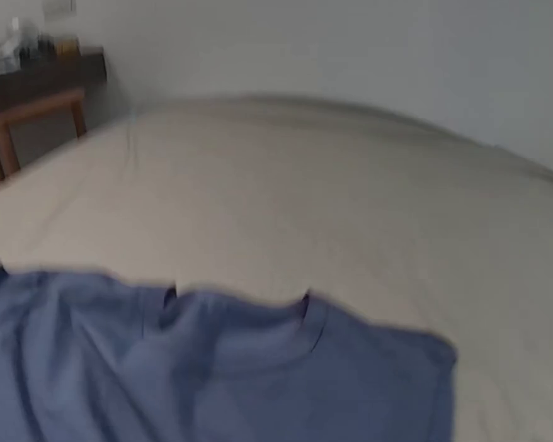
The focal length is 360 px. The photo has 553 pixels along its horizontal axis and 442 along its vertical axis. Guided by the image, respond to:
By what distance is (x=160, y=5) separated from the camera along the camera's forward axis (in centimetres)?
121.4

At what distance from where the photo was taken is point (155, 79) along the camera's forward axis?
1.36 m

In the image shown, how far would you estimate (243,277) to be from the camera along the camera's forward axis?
0.38 metres

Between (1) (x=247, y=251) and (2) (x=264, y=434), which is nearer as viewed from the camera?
(2) (x=264, y=434)

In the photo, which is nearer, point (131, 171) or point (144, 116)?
point (131, 171)

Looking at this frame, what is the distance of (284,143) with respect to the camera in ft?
2.78

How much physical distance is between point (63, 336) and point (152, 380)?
0.349 feet

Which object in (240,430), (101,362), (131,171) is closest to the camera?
(240,430)

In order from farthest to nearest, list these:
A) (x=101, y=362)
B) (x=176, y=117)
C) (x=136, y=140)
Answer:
(x=176, y=117)
(x=136, y=140)
(x=101, y=362)

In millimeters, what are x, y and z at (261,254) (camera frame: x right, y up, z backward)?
(-18, -39, -430)

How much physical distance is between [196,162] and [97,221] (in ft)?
0.89

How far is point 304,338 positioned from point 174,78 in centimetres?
131.9

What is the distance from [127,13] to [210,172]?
41.17 inches

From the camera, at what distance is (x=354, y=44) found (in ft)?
3.96

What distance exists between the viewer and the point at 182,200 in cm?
53.9

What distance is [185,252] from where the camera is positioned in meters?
0.42

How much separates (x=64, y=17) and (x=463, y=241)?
1622 millimetres

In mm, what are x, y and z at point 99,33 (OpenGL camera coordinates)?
(-646, 834, -1277)

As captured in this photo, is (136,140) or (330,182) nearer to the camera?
(330,182)

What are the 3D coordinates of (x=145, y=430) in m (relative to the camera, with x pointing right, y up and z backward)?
(-0.082, -0.137, -0.194)

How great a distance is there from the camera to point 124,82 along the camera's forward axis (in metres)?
1.38

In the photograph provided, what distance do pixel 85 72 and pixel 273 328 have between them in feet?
4.49

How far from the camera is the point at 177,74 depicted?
4.404ft
